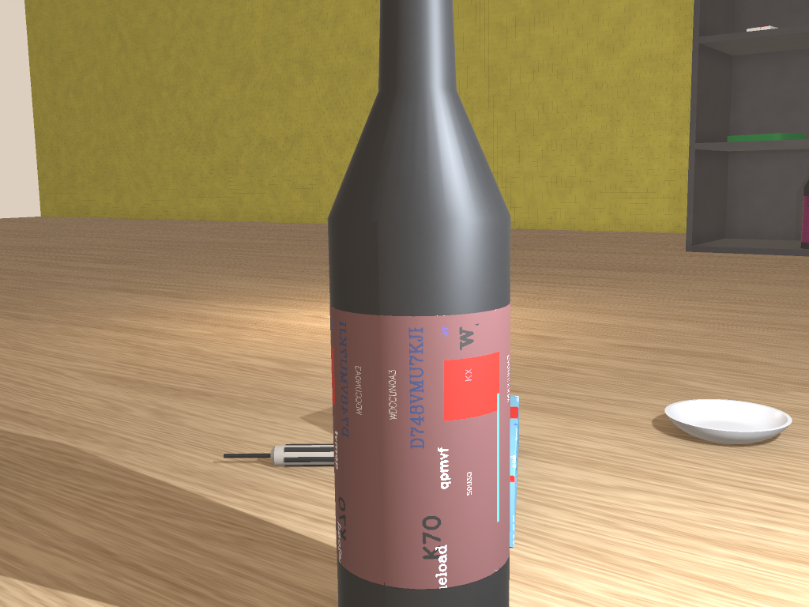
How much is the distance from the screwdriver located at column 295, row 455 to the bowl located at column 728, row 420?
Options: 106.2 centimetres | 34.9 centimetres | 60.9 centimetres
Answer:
34.9 centimetres
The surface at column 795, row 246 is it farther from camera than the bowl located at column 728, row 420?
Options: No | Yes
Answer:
Yes
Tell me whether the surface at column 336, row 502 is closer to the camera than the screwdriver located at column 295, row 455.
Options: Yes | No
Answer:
Yes
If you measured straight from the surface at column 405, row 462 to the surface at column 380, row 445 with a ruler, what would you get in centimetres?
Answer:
1.2 centimetres
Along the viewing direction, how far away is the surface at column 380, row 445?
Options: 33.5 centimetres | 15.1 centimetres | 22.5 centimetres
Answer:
33.5 centimetres
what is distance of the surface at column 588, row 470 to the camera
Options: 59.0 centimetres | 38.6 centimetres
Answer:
59.0 centimetres
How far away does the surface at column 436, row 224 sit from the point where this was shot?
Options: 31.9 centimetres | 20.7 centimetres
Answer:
31.9 centimetres
